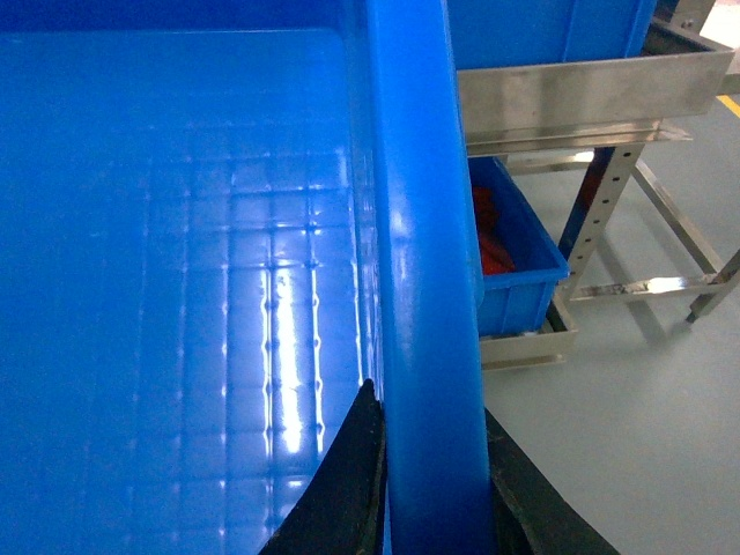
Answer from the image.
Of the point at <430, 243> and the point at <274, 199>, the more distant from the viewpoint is the point at <274, 199>.
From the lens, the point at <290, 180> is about 255 mm away.
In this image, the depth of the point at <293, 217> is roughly 248 mm.
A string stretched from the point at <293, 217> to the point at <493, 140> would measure 412 mm.
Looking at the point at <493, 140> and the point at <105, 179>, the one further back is the point at <493, 140>.
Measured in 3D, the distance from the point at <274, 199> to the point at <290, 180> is 14 mm.
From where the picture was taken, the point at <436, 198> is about 82 mm away.
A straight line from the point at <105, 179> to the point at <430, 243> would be 240 mm long.
